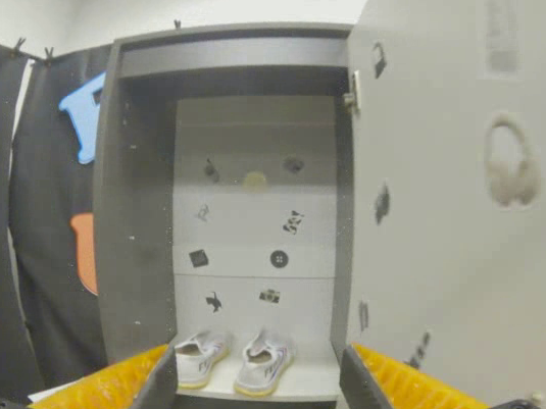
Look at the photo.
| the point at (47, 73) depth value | 95.3 centimetres |
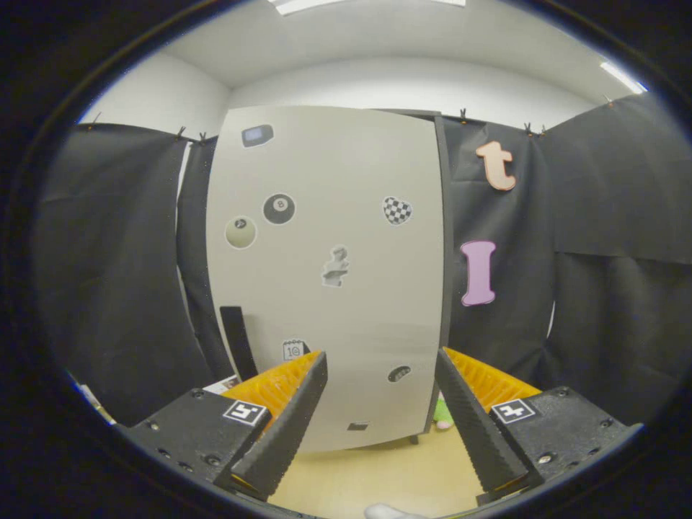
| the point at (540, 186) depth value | 75.3 centimetres |
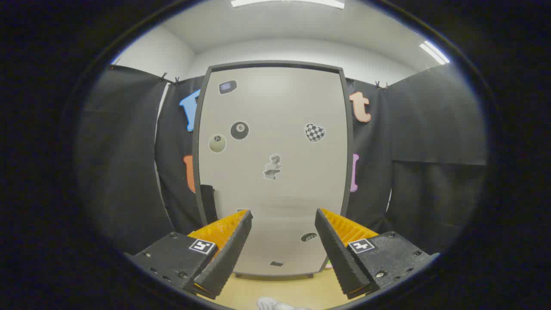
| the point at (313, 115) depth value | 29.6 centimetres |
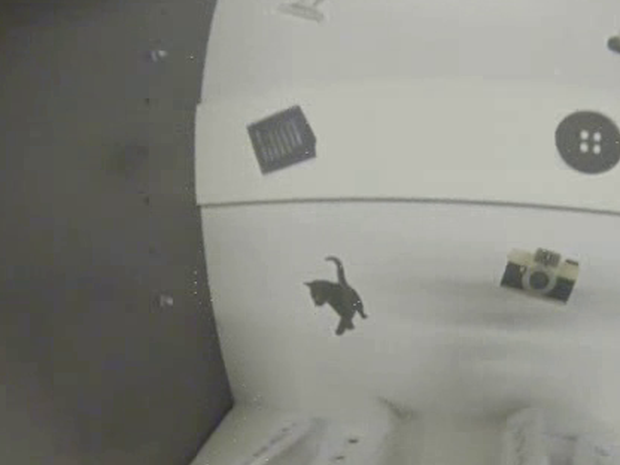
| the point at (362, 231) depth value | 27.5 centimetres |
